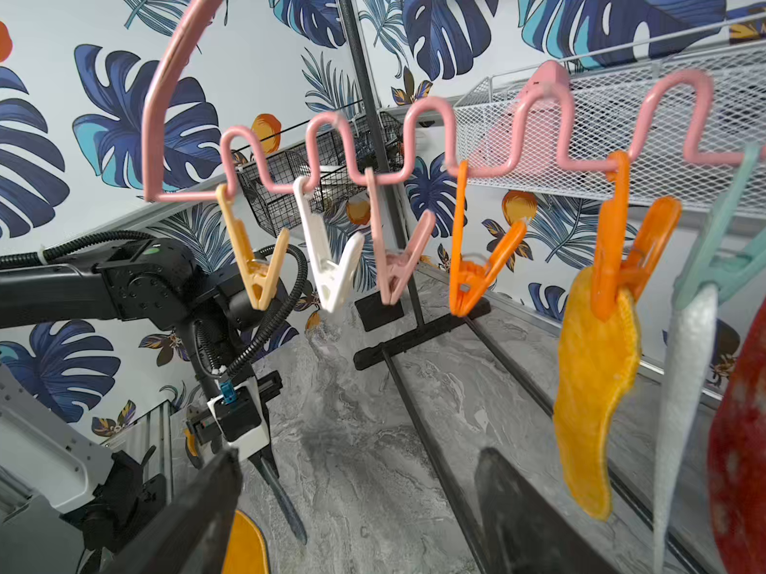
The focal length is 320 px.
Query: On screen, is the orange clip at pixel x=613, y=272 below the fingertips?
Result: No.
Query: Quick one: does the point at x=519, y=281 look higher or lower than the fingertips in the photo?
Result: The point at x=519, y=281 is higher in the photo.
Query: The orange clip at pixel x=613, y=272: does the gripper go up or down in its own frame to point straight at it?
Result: To aim directly at the orange clip at pixel x=613, y=272, the end effector must shift, in its own frame, up.
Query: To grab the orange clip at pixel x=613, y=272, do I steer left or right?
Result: To reach the orange clip at pixel x=613, y=272, the hand has to go right.
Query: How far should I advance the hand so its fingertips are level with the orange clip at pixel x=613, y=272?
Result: Measured along the approach axis, the fingertips are short of the orange clip at pixel x=613, y=272 by 3.1 inches.
